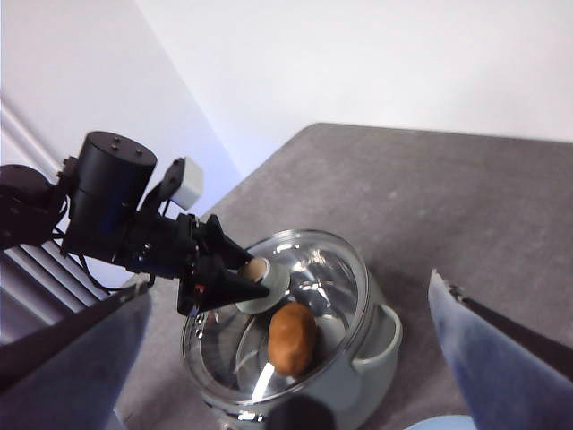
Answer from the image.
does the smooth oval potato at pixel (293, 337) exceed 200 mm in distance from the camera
yes
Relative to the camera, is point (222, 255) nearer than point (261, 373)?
no
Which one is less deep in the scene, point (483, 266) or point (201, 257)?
point (201, 257)
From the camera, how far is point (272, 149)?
1377 mm
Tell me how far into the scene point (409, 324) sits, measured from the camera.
540 mm
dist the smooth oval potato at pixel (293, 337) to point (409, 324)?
188 mm
